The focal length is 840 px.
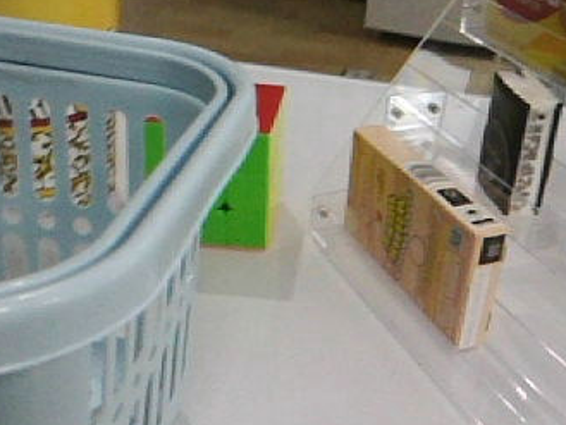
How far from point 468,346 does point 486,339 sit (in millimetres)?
22

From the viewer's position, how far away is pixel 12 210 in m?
0.455

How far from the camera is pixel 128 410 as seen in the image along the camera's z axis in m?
0.338

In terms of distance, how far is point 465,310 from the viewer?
0.491m

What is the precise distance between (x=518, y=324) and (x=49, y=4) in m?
0.358

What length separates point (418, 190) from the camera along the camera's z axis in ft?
1.701

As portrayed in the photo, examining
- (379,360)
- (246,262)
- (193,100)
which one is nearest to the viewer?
(193,100)

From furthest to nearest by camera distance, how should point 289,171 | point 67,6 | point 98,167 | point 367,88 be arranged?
point 367,88 > point 289,171 > point 67,6 > point 98,167

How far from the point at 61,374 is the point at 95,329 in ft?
0.092

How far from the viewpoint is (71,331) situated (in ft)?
0.763

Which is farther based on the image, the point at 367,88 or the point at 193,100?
the point at 367,88

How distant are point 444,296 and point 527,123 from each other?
114 millimetres

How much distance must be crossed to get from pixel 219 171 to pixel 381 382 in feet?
0.720

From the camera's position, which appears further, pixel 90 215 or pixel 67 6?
pixel 67 6

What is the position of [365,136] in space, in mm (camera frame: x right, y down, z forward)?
(56, -52, 580)

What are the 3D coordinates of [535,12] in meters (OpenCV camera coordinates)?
(0.157, -0.124, 0.529)

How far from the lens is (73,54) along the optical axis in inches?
16.11

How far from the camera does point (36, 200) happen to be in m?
0.442

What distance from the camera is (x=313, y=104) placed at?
0.851 meters

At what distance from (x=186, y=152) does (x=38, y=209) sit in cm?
15.4

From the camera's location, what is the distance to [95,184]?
0.431 meters

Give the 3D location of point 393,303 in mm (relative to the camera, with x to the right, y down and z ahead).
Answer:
(73, 60, 553)

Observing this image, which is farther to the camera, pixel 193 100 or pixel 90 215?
pixel 90 215
